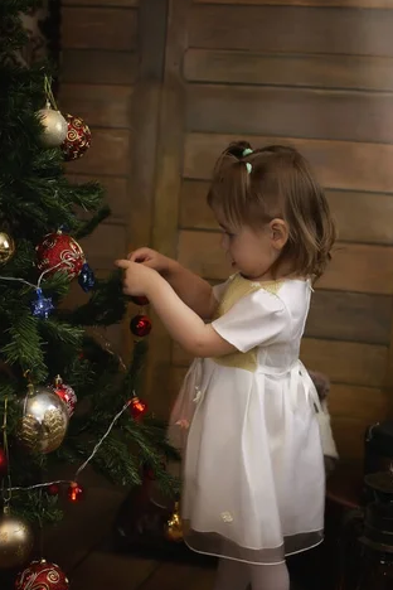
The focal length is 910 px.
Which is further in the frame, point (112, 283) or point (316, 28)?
point (316, 28)

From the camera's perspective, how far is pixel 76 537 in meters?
2.25

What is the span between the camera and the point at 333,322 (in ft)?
7.55

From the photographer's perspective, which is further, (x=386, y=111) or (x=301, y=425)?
(x=386, y=111)

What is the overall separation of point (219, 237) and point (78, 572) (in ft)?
2.94

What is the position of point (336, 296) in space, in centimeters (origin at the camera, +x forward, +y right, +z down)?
(229, 35, 0)

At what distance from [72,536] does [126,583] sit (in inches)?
10.3

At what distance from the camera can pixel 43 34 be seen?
7.83 ft

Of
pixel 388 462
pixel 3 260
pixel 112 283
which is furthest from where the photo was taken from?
pixel 388 462

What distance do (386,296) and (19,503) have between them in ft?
3.75

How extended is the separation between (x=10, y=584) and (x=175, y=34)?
136 cm

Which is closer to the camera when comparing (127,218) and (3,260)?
(3,260)

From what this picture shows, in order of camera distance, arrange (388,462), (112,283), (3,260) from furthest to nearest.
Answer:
(388,462) → (112,283) → (3,260)

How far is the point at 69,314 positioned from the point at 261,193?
16.4 inches

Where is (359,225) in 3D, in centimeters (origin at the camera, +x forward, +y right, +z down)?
(226, 41, -17)

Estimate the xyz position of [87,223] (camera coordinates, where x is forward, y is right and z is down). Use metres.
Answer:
(1.71, -0.20, -0.13)

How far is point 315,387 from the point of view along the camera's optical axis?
2.00m

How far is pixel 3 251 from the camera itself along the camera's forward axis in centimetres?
140

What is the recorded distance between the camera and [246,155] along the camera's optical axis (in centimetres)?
170

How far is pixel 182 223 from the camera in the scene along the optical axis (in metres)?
2.35

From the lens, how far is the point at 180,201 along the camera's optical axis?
234cm

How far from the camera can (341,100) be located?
2.23 meters

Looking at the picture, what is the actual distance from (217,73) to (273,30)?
17cm
